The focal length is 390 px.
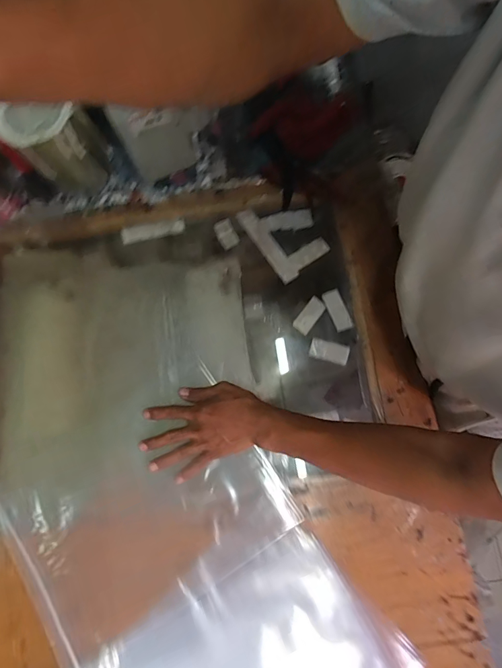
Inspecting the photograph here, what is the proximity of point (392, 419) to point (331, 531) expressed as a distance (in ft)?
0.573

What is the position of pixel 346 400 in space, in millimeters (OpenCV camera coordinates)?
(139, 97, 570)

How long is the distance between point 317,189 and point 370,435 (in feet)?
1.309

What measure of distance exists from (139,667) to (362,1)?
0.714 m

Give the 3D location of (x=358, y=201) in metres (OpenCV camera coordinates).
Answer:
(0.170, -0.210, 0.621)

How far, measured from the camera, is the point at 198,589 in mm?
516

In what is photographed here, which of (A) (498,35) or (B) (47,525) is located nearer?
(A) (498,35)

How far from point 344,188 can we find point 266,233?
147 mm

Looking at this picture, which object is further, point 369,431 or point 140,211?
point 140,211

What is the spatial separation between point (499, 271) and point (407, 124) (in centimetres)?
42.1

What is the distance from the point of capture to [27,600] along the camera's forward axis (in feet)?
1.716

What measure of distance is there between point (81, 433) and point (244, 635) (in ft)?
1.147

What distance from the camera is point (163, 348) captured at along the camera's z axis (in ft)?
1.933

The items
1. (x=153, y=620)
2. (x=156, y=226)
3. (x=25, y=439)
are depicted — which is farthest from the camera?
(x=156, y=226)

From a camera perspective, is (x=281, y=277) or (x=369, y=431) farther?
(x=281, y=277)

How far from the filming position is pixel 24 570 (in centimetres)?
52.6

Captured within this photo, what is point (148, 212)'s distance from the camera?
63.7 cm

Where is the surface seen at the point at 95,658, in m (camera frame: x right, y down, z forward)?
(-0.197, 0.414, 0.498)

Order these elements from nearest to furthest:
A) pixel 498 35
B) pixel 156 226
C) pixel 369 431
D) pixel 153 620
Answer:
pixel 498 35
pixel 369 431
pixel 153 620
pixel 156 226

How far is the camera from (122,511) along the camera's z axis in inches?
21.43

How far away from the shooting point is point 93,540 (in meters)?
0.536

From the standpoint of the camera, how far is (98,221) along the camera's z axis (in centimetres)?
63.2

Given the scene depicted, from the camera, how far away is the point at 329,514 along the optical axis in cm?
53.1
